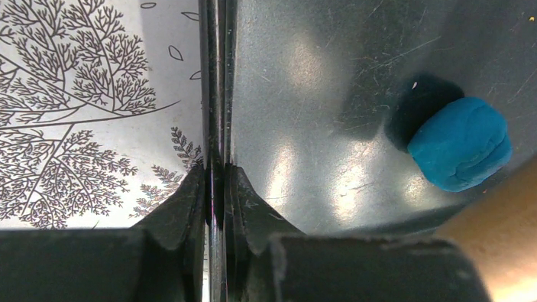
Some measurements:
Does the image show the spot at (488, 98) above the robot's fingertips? yes
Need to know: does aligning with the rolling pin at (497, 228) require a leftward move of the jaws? no
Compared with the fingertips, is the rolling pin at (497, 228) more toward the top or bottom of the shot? bottom
